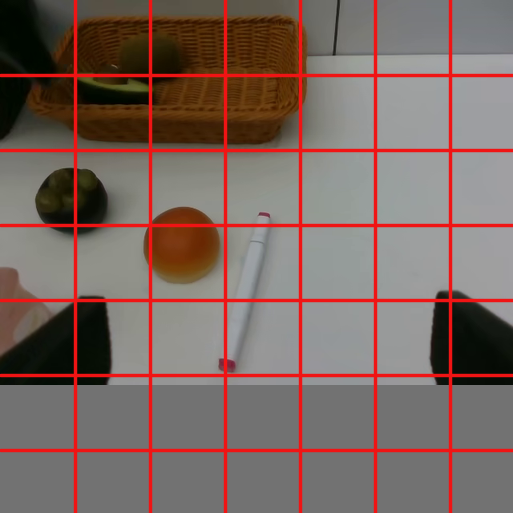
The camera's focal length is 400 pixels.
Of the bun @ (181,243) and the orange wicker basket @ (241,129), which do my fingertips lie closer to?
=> The bun.
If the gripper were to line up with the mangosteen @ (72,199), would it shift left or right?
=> Left.
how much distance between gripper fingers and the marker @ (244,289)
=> 28.1 centimeters.
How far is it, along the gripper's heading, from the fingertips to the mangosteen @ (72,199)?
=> 30.0 centimeters.
